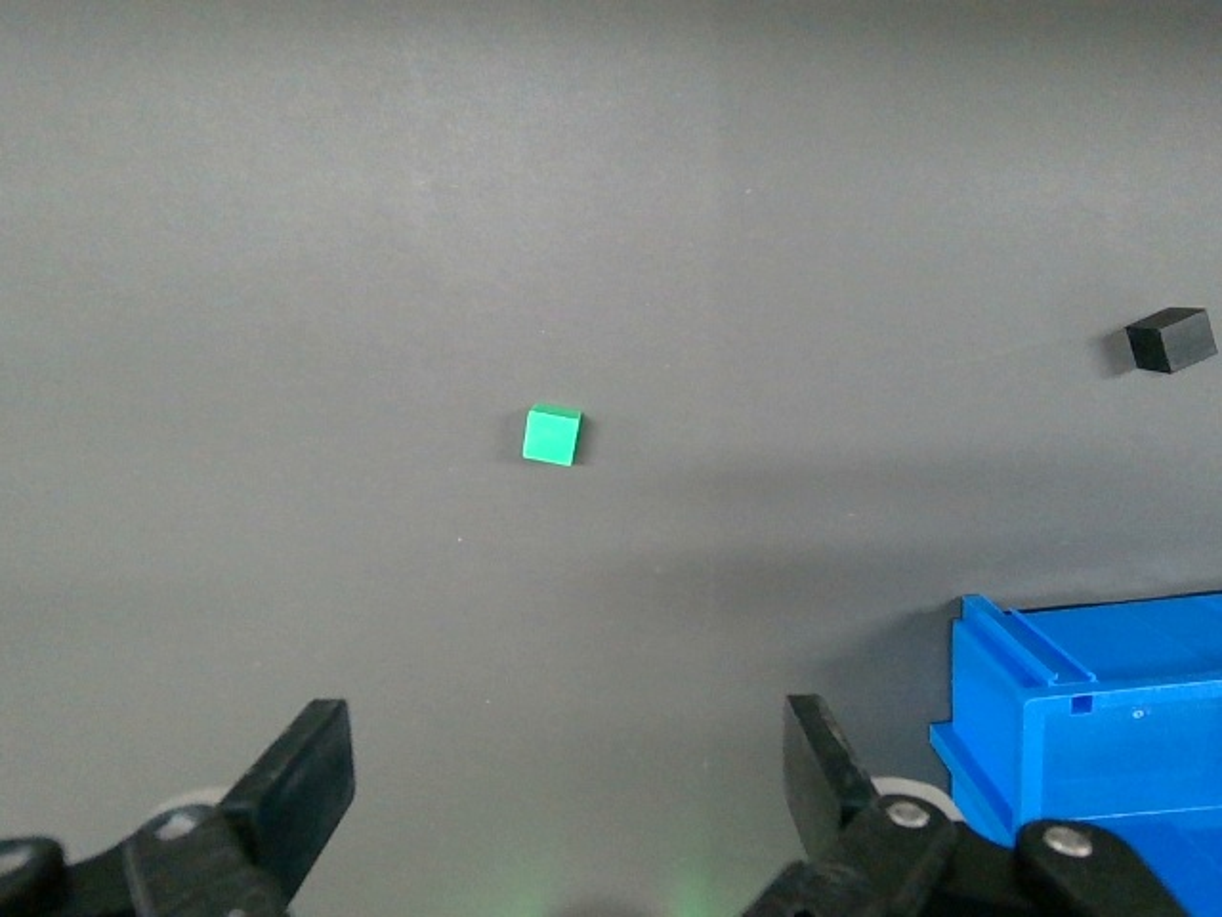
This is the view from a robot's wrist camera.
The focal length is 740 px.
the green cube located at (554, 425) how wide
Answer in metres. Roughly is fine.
Roughly 0.04 m.
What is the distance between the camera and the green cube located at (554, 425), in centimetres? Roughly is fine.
Close to 54 cm.
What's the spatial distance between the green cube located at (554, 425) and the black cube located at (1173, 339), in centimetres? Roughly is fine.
45 cm
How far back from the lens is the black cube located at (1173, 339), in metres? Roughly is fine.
It's roughly 0.53 m from the lens.
